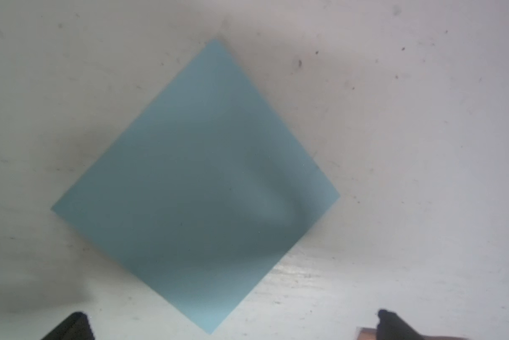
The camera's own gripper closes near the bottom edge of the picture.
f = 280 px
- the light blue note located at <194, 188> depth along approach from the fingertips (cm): 3
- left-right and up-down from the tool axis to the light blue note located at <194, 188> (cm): left 2 and up 3
